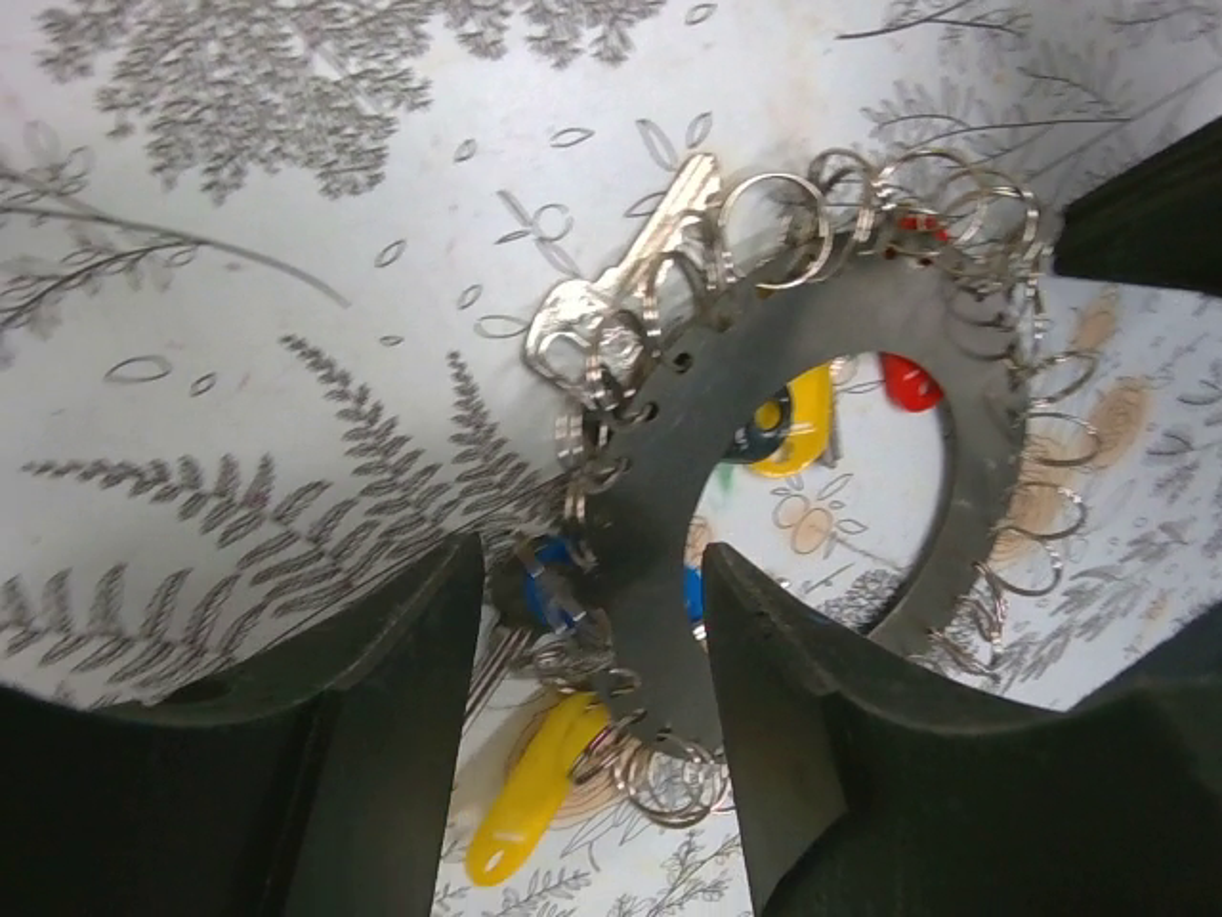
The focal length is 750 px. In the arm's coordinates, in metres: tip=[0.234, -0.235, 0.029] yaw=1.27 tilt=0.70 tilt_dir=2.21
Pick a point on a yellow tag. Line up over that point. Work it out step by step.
Yellow tag: at (527, 803)
Where the gripper would land: (581, 548)
Error right in the picture ≈ -0.014 m
Error up in the picture ≈ -0.061 m
Picture right, in the arm's axes = (cos(yaw), sin(yaw)) = (cos(1.27), sin(1.27)) = (0.296, 0.955)
Picture up, in the arm's axes = (-sin(yaw), cos(yaw)) = (-0.955, 0.296)
Move = error right × picture right + error up × picture up = -0.014 × (0.296, 0.955) + (-0.061) × (-0.955, 0.296) = (0.054, -0.031) m
New position = tip + move = (0.234, -0.235) + (0.054, -0.031) = (0.288, -0.266) m
Length of the move = √(0.054² + (-0.031)²) = 0.062 m
Lined up before the move (within 0.02 m)? 0.062 ≥ 0.02, so no
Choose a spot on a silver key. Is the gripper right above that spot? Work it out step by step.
Silver key: at (569, 314)
Where the gripper would land: (581, 548)
Error right in the picture ≈ 0.000 m
Error up in the picture ≈ 0.046 m
Picture right, in the arm's axes = (cos(yaw), sin(yaw)) = (cos(1.27), sin(1.27)) = (0.296, 0.955)
Picture up, in the arm's axes = (-sin(yaw), cos(yaw)) = (-0.955, 0.296)
Move = error right × picture right + error up × picture up = 0.000 × (0.296, 0.955) + 0.046 × (-0.955, 0.296) = (-0.044, 0.014) m
New position = tip + move = (0.234, -0.235) + (-0.044, 0.014) = (0.190, -0.221) m
Length of the move = √((-0.044)² + 0.014²) = 0.046 m
Lined up (within 0.02 m)? 0.046 ≥ 0.02, so no
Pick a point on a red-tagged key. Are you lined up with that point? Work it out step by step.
Red-tagged key: at (909, 386)
Where the gripper would land: (581, 548)
Error right in the picture ≈ 0.090 m
Error up in the picture ≈ 0.024 m
Picture right, in the arm's axes = (cos(yaw), sin(yaw)) = (cos(1.27), sin(1.27)) = (0.296, 0.955)
Picture up, in the arm's axes = (-sin(yaw), cos(yaw)) = (-0.955, 0.296)
Move = error right × picture right + error up × picture up = 0.090 × (0.296, 0.955) + 0.024 × (-0.955, 0.296) = (0.004, 0.093) m
New position = tip + move = (0.234, -0.235) + (0.004, 0.093) = (0.238, -0.142) m
Length of the move = √(0.004² + 0.093²) = 0.093 m
Lined up (within 0.02 m)? 0.093 ≥ 0.02, so no
